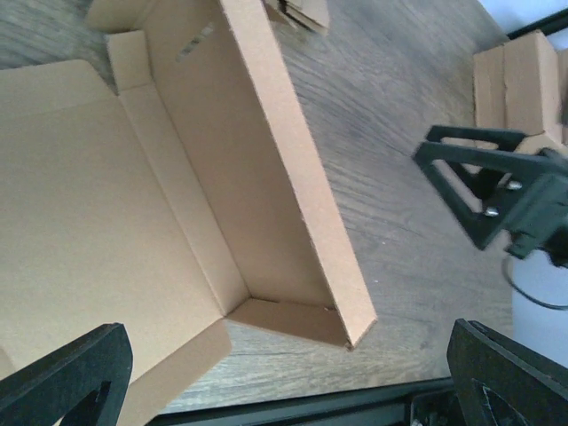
Along the camera's viewing axis, pixel [122, 356] is 9.1 cm out.
The camera sees pixel [396, 412] at a depth of 42.4 cm.
In this image, the depth of pixel [86, 400] is roughly 8.1 cm.
